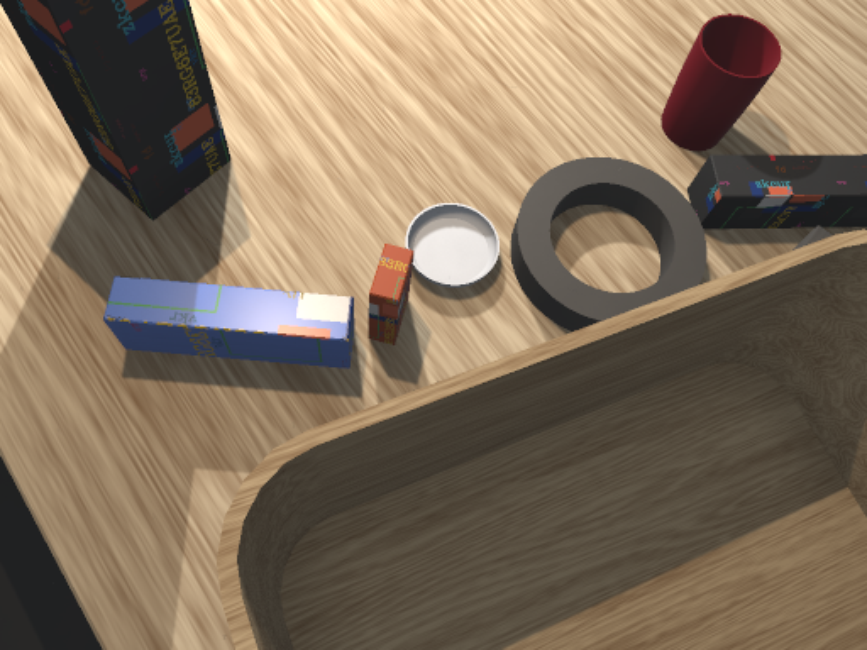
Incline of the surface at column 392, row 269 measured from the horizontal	0°
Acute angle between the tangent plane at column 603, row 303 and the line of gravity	90°
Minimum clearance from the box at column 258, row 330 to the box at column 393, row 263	0.009 meters
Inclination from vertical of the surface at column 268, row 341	2°
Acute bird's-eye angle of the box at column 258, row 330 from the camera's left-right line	3°
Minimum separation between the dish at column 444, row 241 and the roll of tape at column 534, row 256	0.009 meters
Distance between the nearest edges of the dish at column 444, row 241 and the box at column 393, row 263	0.013 meters
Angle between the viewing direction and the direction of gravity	25°
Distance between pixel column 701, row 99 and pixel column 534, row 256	0.150 meters
